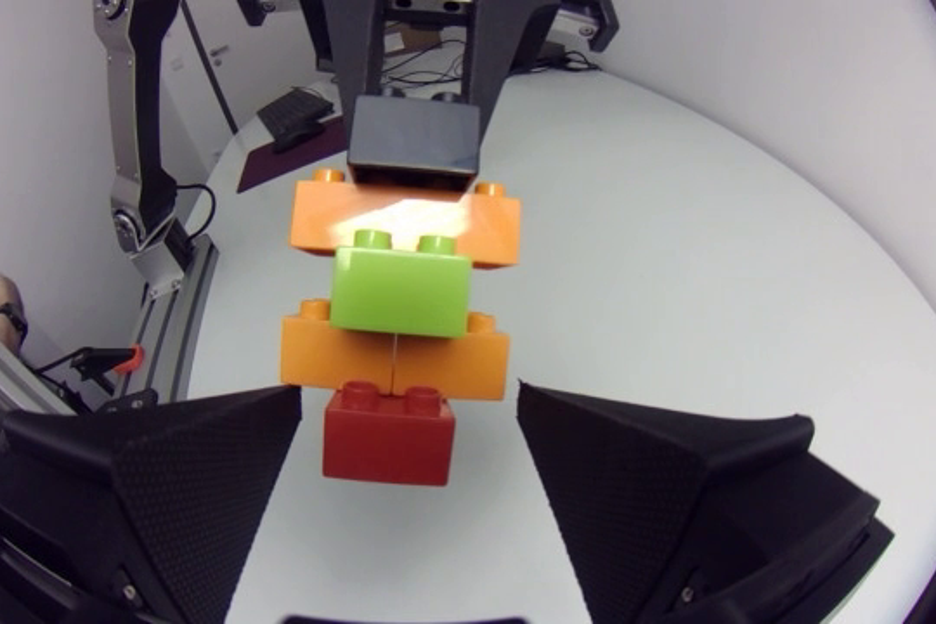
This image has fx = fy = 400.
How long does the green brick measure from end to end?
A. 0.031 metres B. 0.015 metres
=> A.
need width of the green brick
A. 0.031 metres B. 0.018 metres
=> B.
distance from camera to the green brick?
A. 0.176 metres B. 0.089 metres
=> B.
